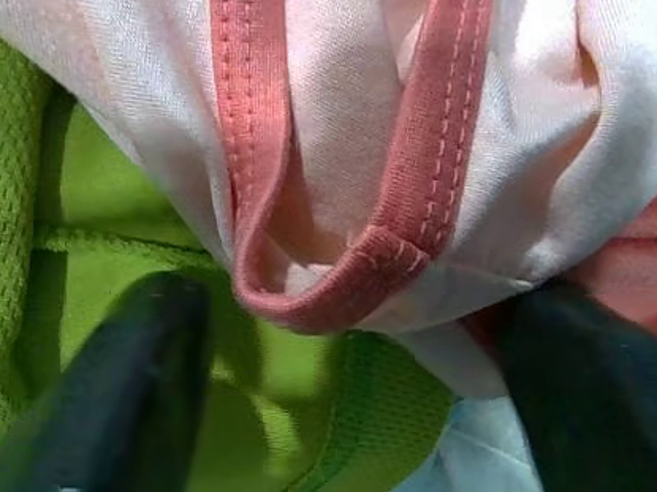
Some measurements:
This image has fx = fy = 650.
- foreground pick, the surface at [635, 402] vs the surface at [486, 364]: The surface at [635, 402].
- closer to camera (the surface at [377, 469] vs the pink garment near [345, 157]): The pink garment near [345, 157].
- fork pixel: Fork not found.
